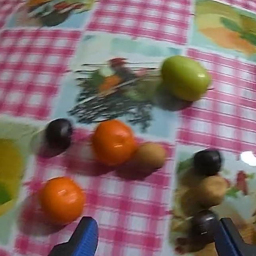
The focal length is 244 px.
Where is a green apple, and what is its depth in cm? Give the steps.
Position in the image: (185, 76)
Edge pixels: (159, 73), (210, 86)
Span in the image = √((210 − 159)² + (86 − 73)²) = 53 px
Actual span ≈ 4.8 cm
Distance from the camera = focal length × actual span / span in the image = 244 × 4.8 / 53 = 22.1 cm
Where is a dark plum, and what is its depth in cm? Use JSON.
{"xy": [203, 225], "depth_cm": 17.7}
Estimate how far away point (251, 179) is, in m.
0.212
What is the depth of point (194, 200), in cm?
20.2
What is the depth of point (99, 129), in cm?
18.4
